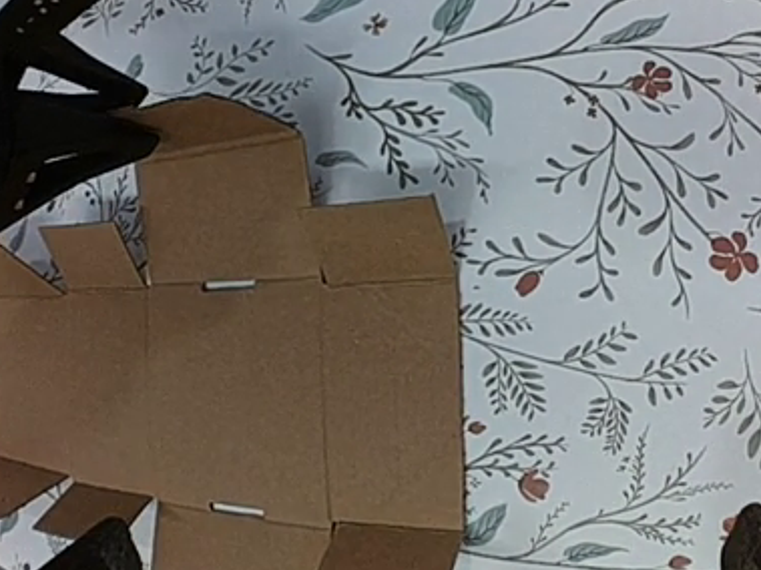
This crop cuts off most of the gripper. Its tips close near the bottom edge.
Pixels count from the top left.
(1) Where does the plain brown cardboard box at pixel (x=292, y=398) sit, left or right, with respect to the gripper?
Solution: left
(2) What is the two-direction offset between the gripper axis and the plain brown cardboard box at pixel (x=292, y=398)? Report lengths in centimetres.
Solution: left 6 cm / down 11 cm
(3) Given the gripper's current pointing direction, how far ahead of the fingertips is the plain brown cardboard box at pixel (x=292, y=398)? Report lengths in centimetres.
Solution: 16 cm
